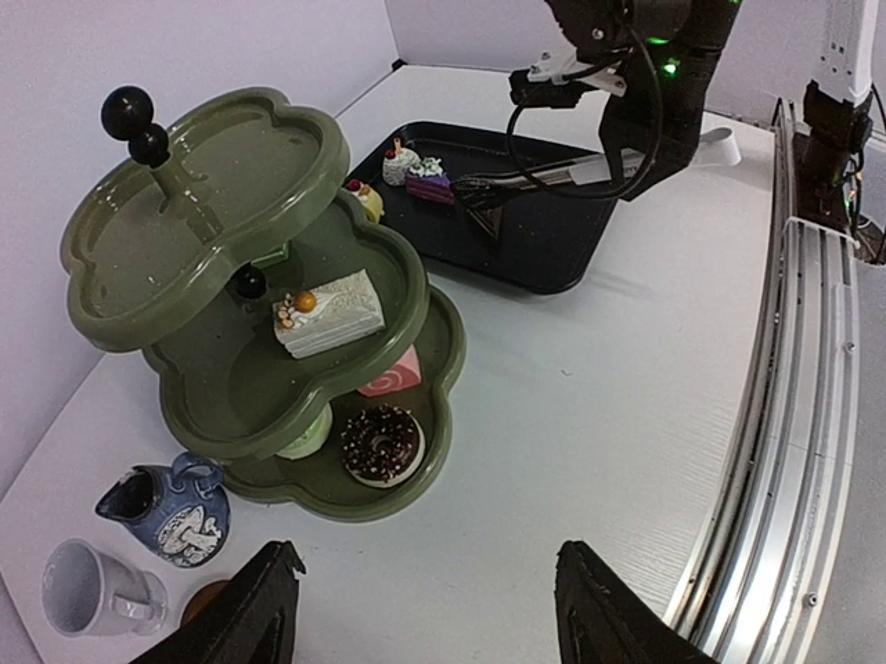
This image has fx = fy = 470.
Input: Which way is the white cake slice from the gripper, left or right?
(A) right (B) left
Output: (B) left
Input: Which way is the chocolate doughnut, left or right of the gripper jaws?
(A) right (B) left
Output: (B) left
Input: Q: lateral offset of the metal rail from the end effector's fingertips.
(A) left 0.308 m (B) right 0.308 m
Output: (B) right 0.308 m
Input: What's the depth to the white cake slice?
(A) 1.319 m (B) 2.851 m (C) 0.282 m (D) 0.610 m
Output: (C) 0.282 m
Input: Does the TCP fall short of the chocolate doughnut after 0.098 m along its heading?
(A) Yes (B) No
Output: (A) Yes
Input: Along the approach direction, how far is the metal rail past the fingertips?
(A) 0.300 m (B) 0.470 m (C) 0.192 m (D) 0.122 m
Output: (C) 0.192 m
